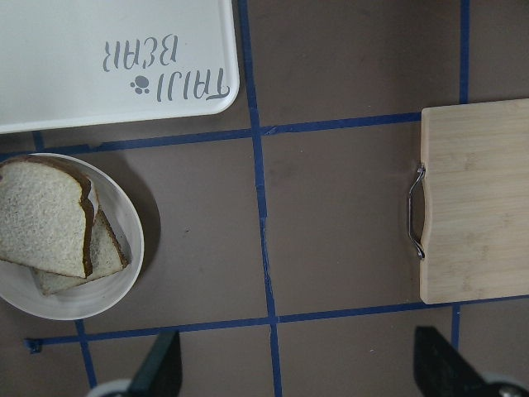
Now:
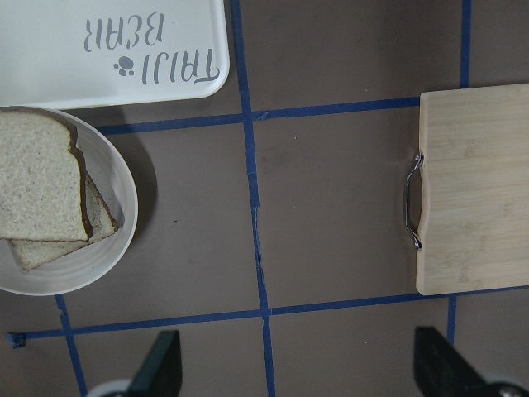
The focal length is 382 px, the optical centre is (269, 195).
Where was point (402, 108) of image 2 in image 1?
[405, 123]
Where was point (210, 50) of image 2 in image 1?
[221, 69]
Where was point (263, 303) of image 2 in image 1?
[270, 311]
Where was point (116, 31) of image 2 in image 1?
[133, 52]
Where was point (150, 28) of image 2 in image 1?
[165, 49]
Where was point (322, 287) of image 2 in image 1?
[328, 295]
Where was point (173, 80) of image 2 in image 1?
[186, 98]
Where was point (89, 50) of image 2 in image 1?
[108, 69]
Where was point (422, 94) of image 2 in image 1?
[423, 110]
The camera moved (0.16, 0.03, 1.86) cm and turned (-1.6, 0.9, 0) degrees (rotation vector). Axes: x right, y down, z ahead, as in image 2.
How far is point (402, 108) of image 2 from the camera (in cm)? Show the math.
In image 1: (405, 123)
Lens distortion: small
Without the rotation = (405, 123) rotated by (1.6, -0.9, 0) degrees = (399, 112)
Shift in y = 112 - 108 = 4 px, too small to triangulate
Depth ≈ 42.2 cm
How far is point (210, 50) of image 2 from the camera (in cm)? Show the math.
In image 1: (221, 69)
Lens distortion: small
Without the rotation = (221, 69) rotated by (1.6, -0.9, 0) degrees = (214, 57)
Shift in y = 57 - 50 = 7 px, too small to triangulate
Depth ≈ 39.6 cm
